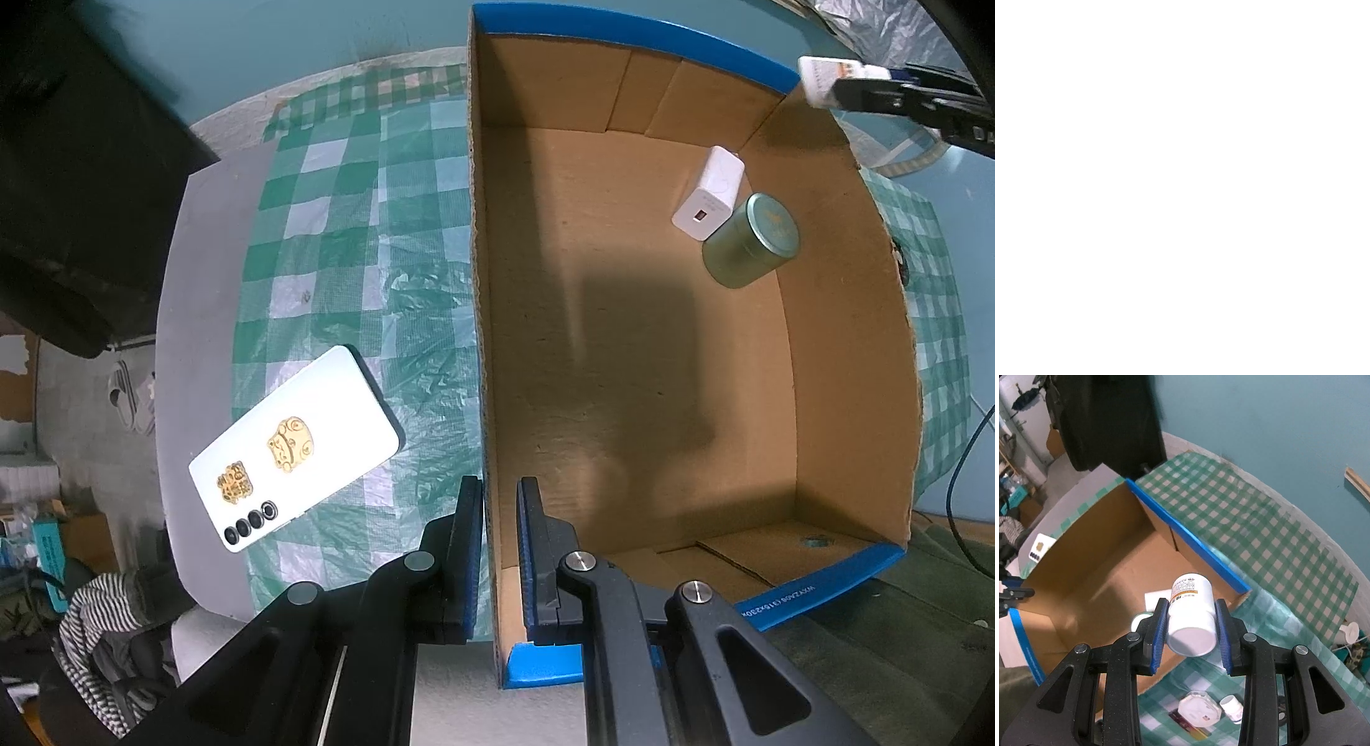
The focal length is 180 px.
Is the distance from the camera to the white pill bottle at pixel [1193, 612] greater than the distance to the dark garment at pixel [1113, 418]? no
Depth of the green checked cloth at pixel [1255, 535] from the viewer in cm? approximately 64.2 centimeters
Along the viewing direction, how far away is the small white bottle at pixel [1231, 707] in cm? approximately 18.1 centimeters
